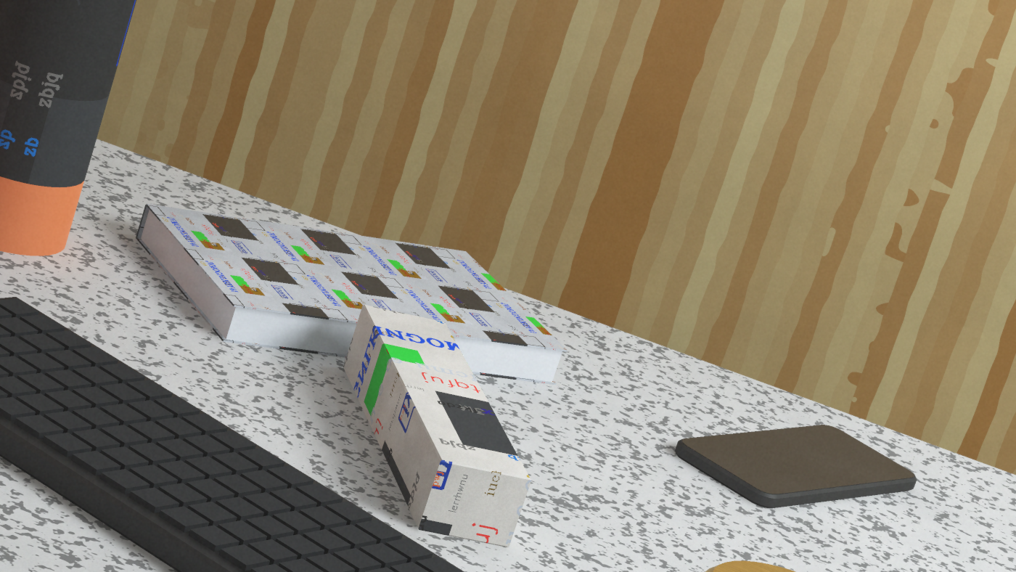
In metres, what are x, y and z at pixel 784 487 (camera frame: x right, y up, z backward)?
(0.148, -0.107, -1.912)

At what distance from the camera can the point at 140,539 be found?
62.66 inches

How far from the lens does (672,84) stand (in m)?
2.409

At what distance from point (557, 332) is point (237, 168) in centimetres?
48.0

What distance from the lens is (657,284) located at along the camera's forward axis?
244.5 centimetres

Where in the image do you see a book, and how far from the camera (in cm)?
(332, 287), 195.0 cm

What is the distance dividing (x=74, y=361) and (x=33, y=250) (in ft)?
0.621

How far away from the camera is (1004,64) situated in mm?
2362

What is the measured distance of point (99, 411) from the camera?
1.685 meters

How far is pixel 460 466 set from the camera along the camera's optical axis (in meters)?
1.708

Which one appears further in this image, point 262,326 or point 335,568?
point 262,326

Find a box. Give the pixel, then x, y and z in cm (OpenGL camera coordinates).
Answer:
(435, 427), at (-3.5, -6.9, -174.4)

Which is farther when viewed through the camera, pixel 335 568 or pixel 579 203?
pixel 579 203

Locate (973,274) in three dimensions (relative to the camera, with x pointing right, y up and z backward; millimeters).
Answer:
(312, 8, -2401)

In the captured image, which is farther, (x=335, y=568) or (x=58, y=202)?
(x=58, y=202)

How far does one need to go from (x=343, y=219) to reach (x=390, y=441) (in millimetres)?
703

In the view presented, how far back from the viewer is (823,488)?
193.0 cm

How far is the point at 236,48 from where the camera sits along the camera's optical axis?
2463mm

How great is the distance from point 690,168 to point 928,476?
0.447 metres
